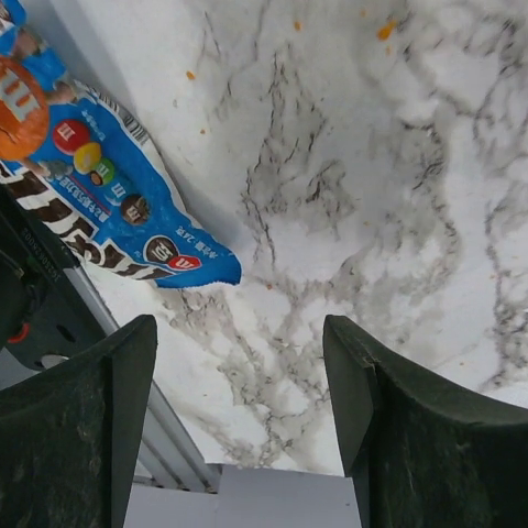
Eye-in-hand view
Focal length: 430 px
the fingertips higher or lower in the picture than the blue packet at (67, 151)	lower
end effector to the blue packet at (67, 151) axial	3 cm
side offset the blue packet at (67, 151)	5 cm left
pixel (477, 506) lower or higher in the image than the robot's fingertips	lower
